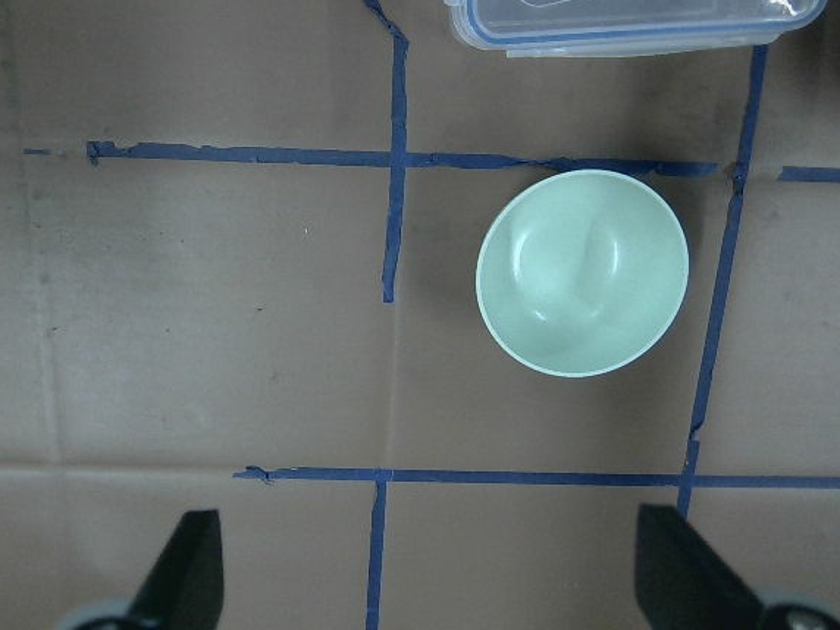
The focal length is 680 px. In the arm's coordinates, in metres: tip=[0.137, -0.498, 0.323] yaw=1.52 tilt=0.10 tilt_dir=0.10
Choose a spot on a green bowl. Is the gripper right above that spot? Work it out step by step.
Green bowl: at (582, 269)
Where the gripper would land: (385, 272)
Error right in the image ≈ 0.138 m
Error up in the image ≈ 0.000 m
Image right, in the arm's axes = (cos(yaw), sin(yaw)) = (cos(1.52), sin(1.52)) = (0.051, 0.999)
Image up, in the arm's axes = (-sin(yaw), cos(yaw)) = (-0.999, 0.051)
Move = error right · image right + error up · image up = 0.138 · (0.051, 0.999) + 0.000 · (-0.999, 0.051) = (0.007, 0.138) m
New position = tip + move = (0.137, -0.498) + (0.007, 0.138) = (0.144, -0.360) m
Distance to move = √(0.007² + 0.138²) = 0.138 m
Lined up (within 0.02 m)? 0.138 ≥ 0.02, so no
